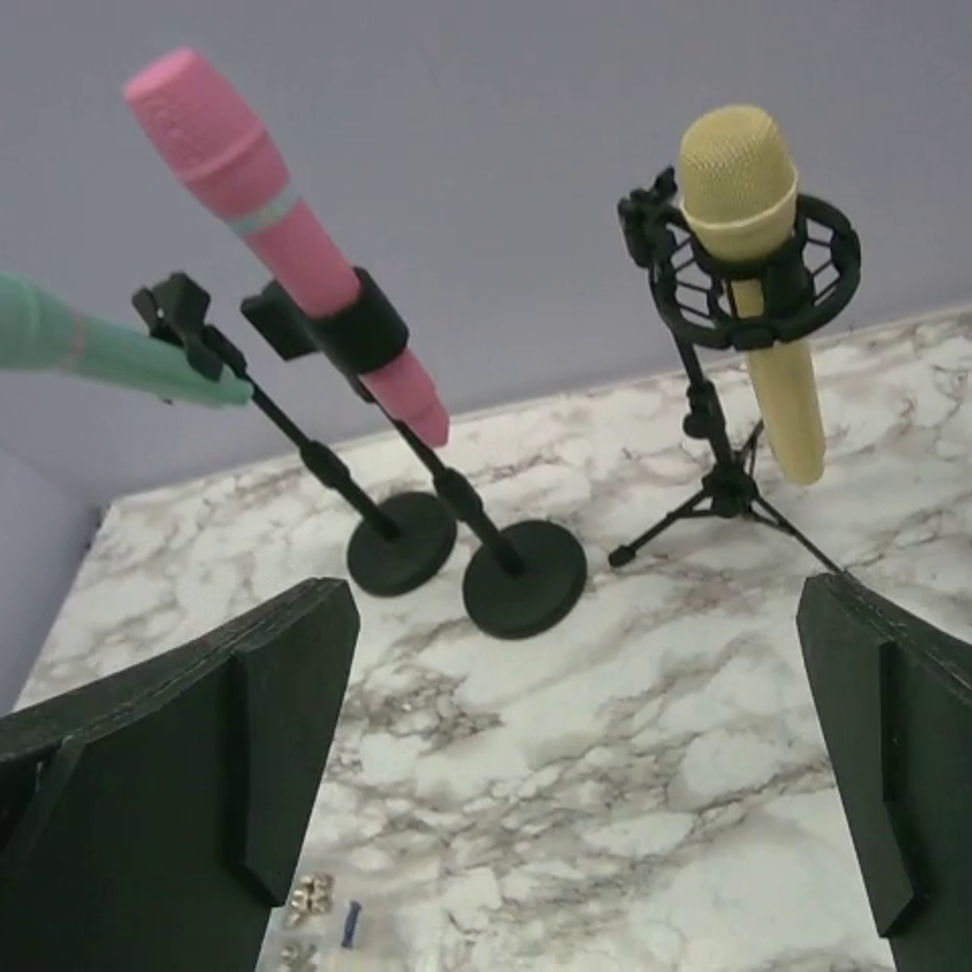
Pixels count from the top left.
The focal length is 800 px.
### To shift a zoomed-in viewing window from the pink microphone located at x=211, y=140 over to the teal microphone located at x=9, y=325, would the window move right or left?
left

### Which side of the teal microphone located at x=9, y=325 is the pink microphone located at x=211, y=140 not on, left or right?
left

